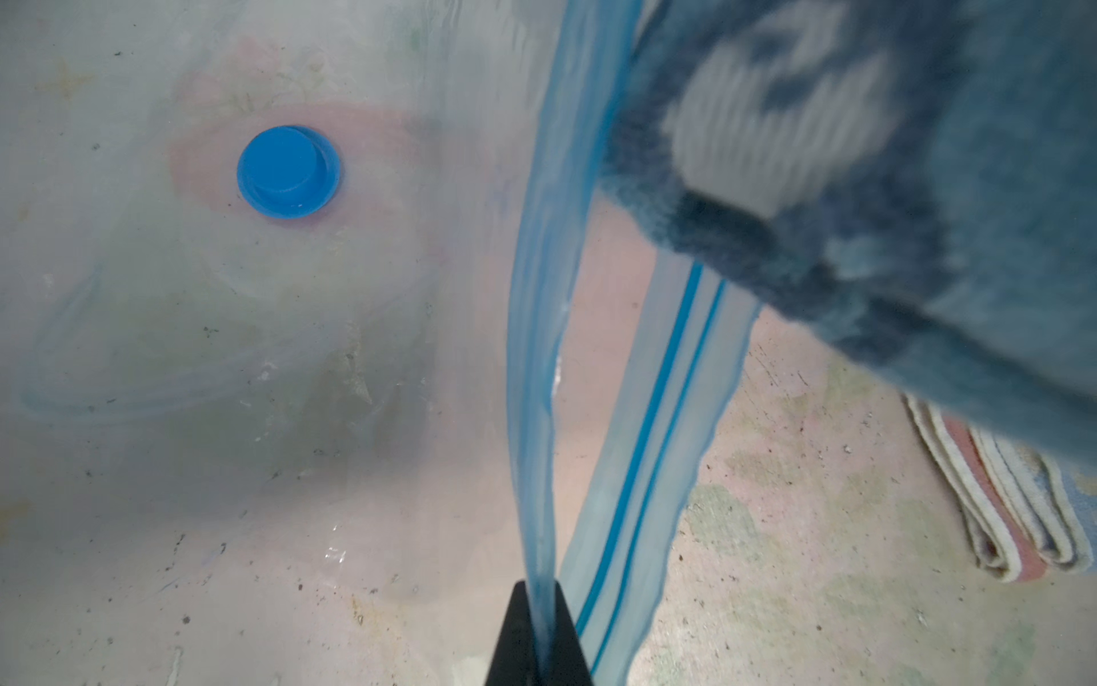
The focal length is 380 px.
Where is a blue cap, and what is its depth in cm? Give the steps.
Pixel: (287, 170)
Opposite edges: (288, 126), (288, 218)
Size in pixels = 218 - 126 = 92 px
True size: about 4.6 cm
Distance = focal length * true size / size in pixels = 380 * 4.6 / 92 = 19.0 cm
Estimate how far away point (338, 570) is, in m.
0.18
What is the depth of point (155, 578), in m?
0.18
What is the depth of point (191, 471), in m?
0.19
